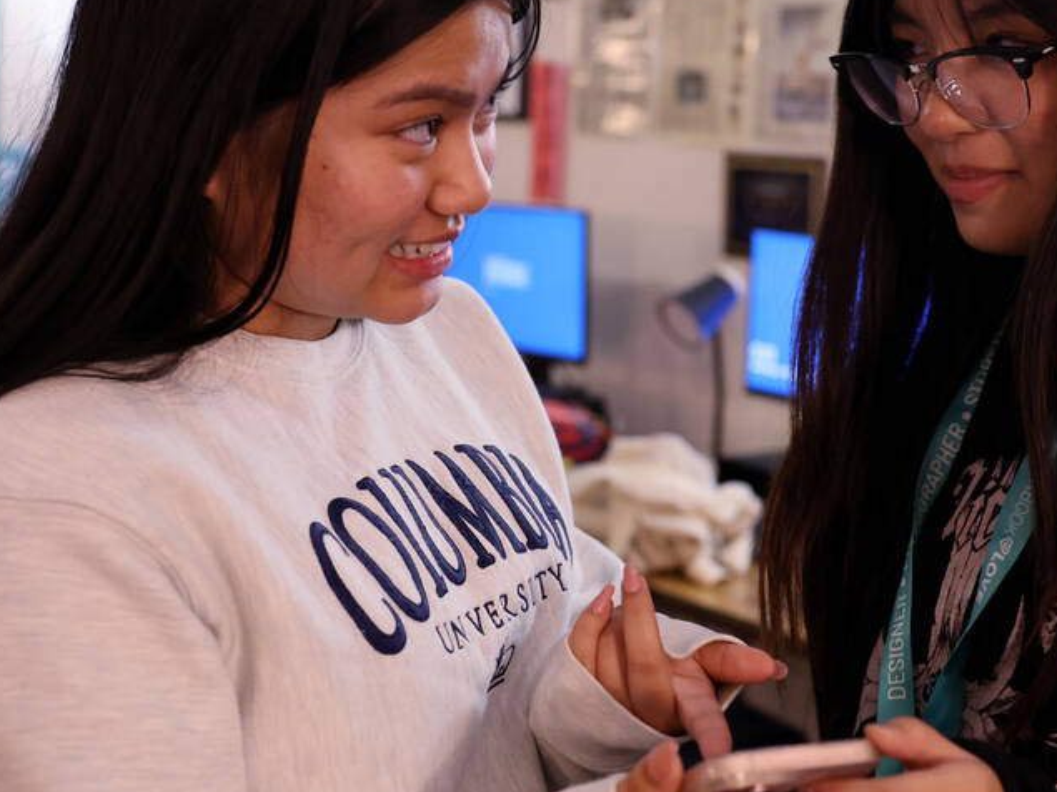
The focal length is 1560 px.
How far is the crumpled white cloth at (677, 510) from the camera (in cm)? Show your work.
Opposite edges: (599, 459), (748, 570)
Real span ≈ 32.1 cm
Apparent span = √((748 − 599)² + (570 − 459)²) = 186 px
Distance = focal length × real span / apparent span = 1560 × 32.1 / 186 = 269.2 cm
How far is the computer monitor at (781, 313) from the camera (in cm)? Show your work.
Opposite edges: (784, 231), (763, 395)
Real span ≈ 33.1 cm
Apparent span = √((784 − 763)² + (395 − 231)²) = 165 px
Distance = focal length × real span / apparent span = 1560 × 33.1 / 165 = 312.9 cm
